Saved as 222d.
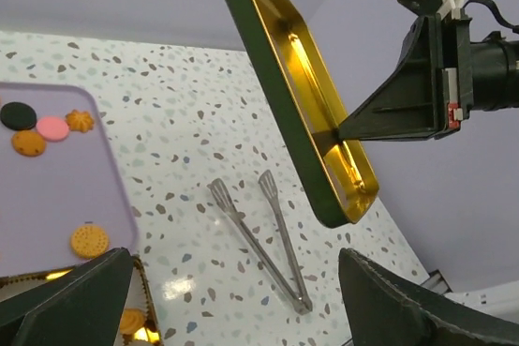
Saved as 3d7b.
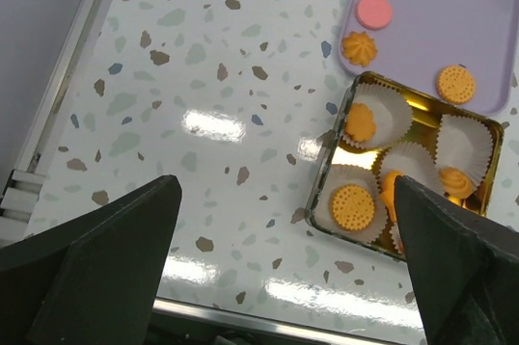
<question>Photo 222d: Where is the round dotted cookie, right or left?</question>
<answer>left</answer>
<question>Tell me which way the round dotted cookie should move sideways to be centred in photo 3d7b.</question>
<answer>left</answer>
